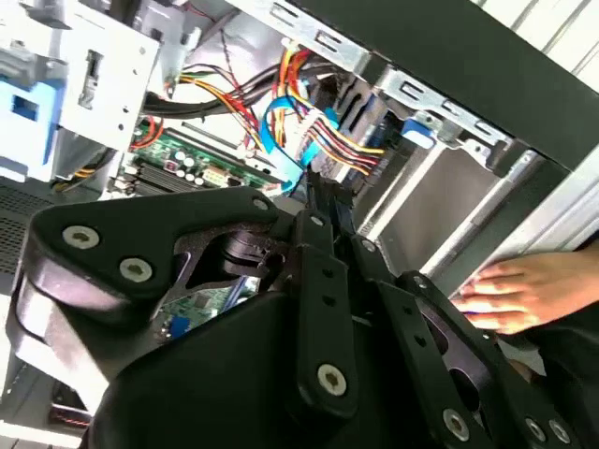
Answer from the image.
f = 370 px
(1) From where this photo was taken, how far away is point <157, 94> (inches)? Round it. Number only.
Solution: 11
(2) Based on this photo, what's the distance between point <560, 253> and point <329, 370> (inches)? Round it. Number only.
Solution: 20
(3) Which is further off, point <51, 239> or point <560, 253>?
Solution: point <560, 253>
